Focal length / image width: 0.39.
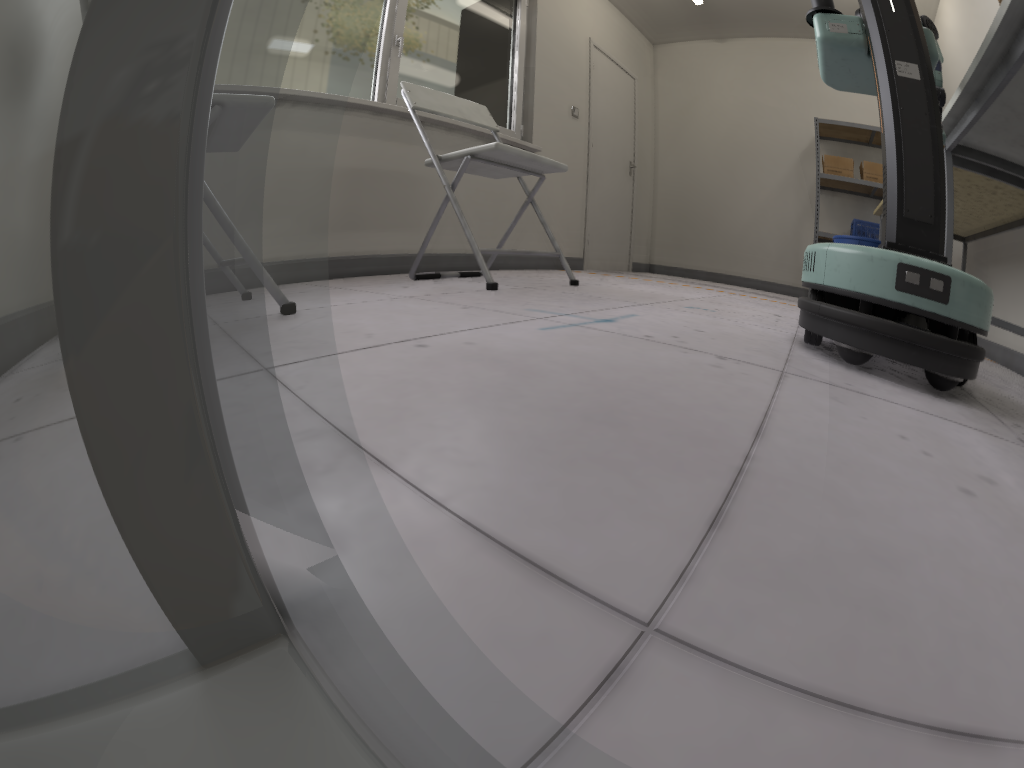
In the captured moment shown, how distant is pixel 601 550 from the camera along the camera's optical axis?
6.03 inches

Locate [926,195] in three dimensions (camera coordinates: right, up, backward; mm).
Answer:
(665, 302, -348)

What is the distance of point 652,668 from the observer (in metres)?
0.097

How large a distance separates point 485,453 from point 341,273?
5.478 feet

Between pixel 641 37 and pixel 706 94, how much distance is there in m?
0.924

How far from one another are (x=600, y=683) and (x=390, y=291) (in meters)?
1.101

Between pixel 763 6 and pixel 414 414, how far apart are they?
4318 mm

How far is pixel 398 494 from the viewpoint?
0.185 meters

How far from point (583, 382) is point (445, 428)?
15.2 cm

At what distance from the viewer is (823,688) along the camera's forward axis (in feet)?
0.245

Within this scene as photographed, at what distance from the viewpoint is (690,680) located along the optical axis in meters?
0.091

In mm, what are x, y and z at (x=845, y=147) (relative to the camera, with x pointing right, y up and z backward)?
(3001, 2128, -2302)

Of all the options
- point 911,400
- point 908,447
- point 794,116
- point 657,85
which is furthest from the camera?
point 657,85

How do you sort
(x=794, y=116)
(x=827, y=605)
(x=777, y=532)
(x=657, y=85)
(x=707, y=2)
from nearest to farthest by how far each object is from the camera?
(x=827, y=605), (x=777, y=532), (x=707, y=2), (x=794, y=116), (x=657, y=85)

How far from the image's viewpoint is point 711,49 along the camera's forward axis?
9.145 feet

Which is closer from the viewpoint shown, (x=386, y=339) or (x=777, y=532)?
(x=777, y=532)

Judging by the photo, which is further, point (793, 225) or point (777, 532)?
point (793, 225)

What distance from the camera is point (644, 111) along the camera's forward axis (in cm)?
328.7

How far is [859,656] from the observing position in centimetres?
8.1

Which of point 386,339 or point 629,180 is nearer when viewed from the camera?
point 386,339

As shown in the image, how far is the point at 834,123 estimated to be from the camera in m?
2.037

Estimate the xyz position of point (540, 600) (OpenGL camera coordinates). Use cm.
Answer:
(1.0, -7.6, -12.7)

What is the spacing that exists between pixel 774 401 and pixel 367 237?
1778 mm
